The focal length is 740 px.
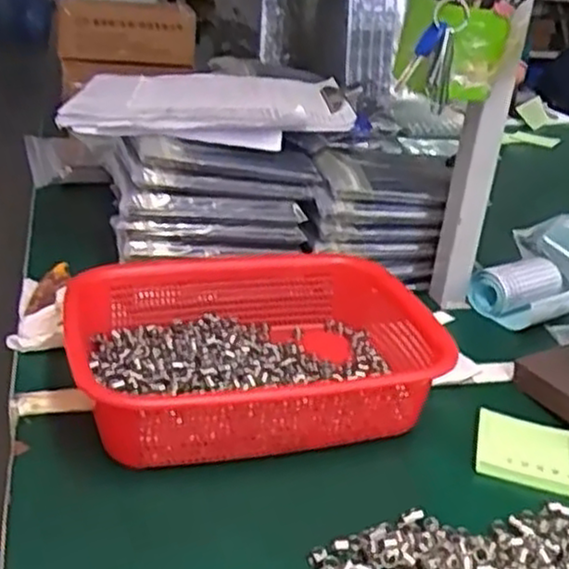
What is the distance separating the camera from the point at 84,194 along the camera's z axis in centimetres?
108.7

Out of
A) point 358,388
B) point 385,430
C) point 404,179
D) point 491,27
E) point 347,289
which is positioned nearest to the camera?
point 358,388

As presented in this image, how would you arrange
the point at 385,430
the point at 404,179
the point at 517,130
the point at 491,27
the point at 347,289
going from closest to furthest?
the point at 385,430, the point at 491,27, the point at 347,289, the point at 404,179, the point at 517,130

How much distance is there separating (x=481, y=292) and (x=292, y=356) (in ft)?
0.950

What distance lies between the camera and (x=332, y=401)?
0.528 metres

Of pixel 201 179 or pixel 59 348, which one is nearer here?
pixel 59 348

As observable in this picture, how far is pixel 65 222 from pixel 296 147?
16.21 inches

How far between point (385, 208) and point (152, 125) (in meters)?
0.259

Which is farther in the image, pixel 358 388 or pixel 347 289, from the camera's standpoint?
pixel 347 289

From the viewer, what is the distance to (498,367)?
69.8 centimetres

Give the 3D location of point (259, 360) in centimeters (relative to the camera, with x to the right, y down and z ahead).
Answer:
(-2.0, 6.2, 61.1)

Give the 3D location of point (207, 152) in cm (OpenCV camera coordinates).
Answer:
(-7.9, -13.4, 74.3)

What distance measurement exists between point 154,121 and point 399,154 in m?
0.327

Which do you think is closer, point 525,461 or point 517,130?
point 525,461

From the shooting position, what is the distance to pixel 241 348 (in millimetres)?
624

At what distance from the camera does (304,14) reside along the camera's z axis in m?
2.152

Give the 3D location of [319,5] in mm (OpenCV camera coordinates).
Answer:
(100, -809, 2106)

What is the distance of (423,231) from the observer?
2.688 feet

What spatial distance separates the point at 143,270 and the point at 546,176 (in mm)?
1367

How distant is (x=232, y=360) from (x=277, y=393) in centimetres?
10.2

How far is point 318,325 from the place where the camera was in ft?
2.365

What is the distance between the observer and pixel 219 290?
686 mm

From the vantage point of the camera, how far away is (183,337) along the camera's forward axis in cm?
64.3
